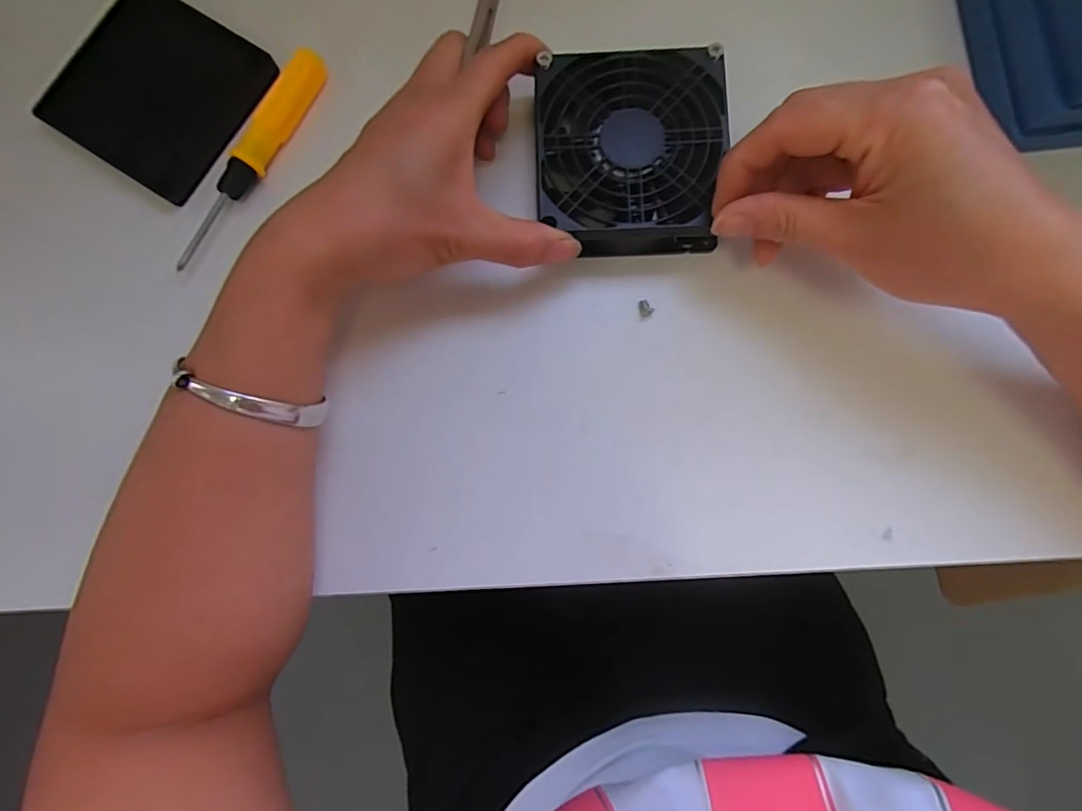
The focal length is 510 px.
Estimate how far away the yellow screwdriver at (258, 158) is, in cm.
27.1
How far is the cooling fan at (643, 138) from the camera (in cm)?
25.7
